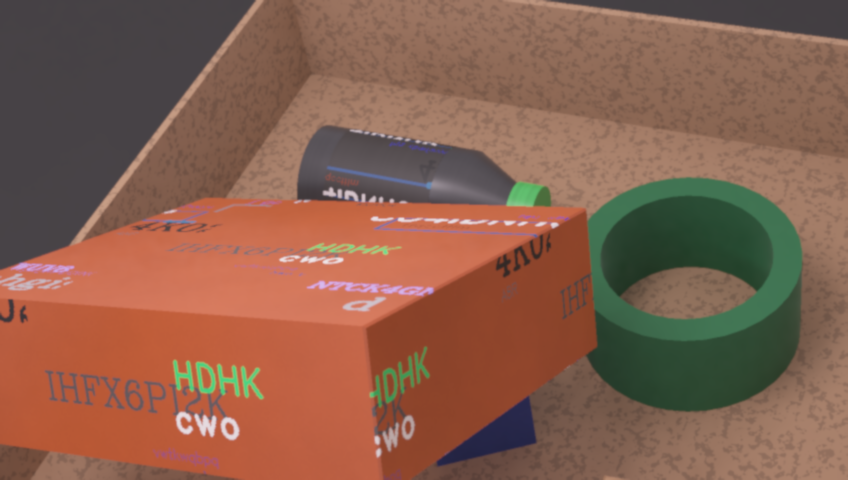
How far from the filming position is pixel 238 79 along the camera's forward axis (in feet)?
2.707

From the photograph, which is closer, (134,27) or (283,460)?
(283,460)

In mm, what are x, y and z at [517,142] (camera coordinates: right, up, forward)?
(50, 52, 832)

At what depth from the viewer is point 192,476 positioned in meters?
0.705

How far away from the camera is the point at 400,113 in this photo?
86.3cm

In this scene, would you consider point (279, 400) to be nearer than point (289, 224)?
Yes

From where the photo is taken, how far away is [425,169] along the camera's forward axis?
29.49 inches

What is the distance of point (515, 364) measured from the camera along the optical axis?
0.567 metres

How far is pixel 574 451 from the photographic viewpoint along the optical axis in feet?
2.238

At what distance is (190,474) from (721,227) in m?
0.270

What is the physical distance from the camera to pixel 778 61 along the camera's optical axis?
2.490ft

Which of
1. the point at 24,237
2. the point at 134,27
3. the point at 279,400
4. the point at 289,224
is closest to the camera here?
the point at 279,400

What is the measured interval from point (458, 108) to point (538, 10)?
0.282 ft

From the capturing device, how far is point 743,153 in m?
0.799

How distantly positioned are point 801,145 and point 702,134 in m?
0.052

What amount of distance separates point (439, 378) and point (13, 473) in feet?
0.892

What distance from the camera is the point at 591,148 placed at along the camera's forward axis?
0.819m

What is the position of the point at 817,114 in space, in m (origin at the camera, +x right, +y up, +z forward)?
(0.196, 0.062, 0.773)

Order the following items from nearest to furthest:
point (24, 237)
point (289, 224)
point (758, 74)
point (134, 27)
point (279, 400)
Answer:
point (279, 400), point (289, 224), point (758, 74), point (24, 237), point (134, 27)

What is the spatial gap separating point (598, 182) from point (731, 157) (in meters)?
0.069

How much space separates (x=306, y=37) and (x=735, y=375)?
1.106ft

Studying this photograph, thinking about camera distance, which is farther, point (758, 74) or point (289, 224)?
point (758, 74)

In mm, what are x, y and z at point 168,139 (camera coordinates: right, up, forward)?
(-127, 50, 773)
